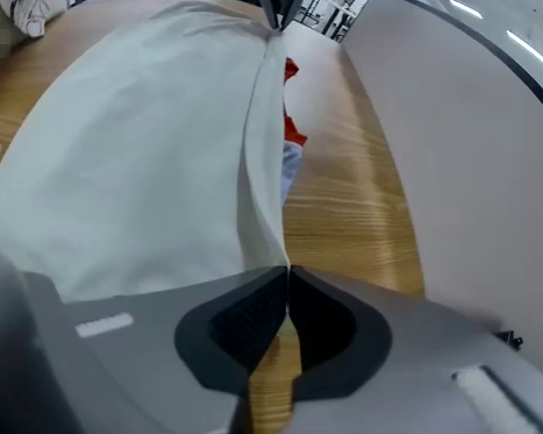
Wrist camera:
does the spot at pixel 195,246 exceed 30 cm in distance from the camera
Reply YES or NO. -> NO
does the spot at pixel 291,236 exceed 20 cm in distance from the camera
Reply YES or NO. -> NO
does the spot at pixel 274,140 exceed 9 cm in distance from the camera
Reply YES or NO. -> YES
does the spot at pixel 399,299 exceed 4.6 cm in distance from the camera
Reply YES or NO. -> YES
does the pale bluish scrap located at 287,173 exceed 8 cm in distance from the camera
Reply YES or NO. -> YES
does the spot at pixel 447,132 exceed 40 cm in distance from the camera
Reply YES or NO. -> NO
